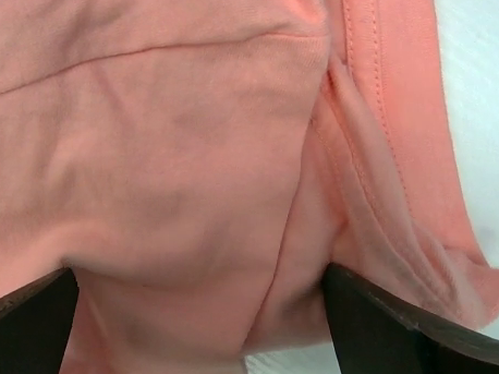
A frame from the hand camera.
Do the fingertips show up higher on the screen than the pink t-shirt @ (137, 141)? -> no
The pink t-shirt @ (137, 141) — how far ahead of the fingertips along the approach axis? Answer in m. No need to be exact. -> 0.02
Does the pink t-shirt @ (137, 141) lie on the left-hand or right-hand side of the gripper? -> left
